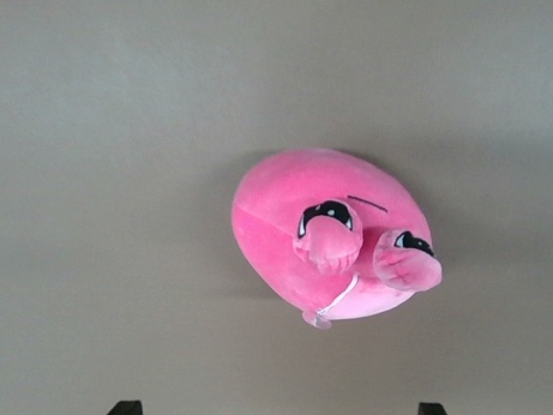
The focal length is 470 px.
[request] Tell me the width of the pink toy in the real world. Tell me briefly.
[reply] roughly 0.150 m
[request] Give me the depth of the pink toy. Tell me briefly.
[reply] 0.314 m or so.
